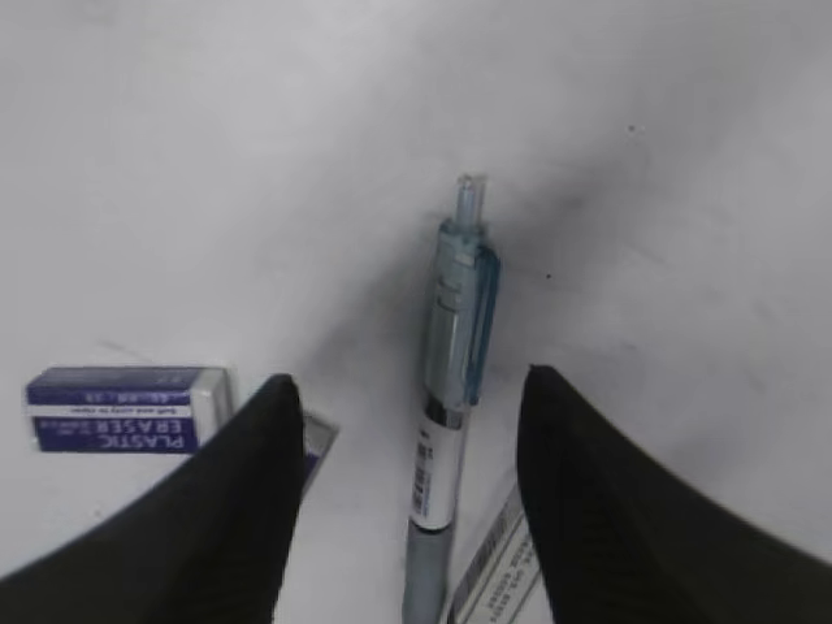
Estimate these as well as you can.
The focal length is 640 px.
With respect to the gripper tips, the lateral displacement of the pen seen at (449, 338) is 1 centimeter right.
